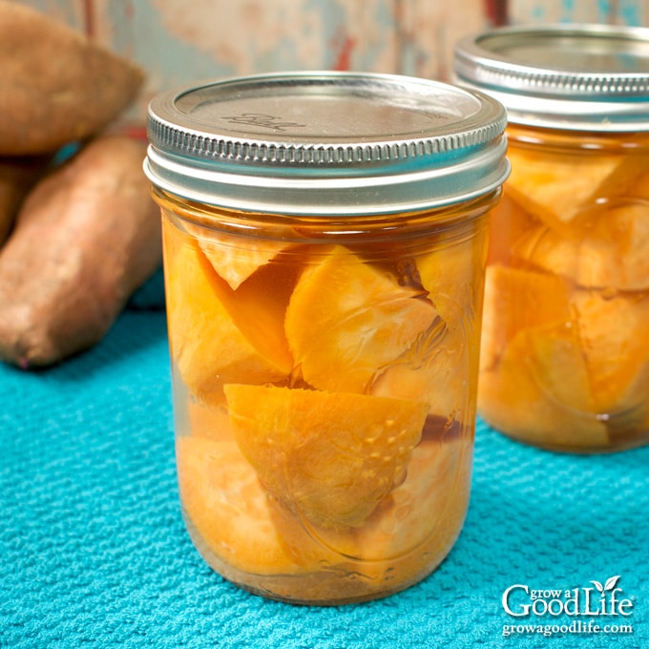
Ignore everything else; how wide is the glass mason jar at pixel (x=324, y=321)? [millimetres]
roughly 77 mm
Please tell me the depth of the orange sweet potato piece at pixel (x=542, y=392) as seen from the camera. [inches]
Approximately 17.3 in.
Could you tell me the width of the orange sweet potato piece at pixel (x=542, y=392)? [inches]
I'd estimate 1.4 in.
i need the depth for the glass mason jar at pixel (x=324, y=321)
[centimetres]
I'd estimate 34.0 cm.
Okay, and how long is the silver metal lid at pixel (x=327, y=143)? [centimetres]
It comes to about 8.7 cm.
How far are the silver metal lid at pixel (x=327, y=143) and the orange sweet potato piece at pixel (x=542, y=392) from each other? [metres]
About 0.146 m.
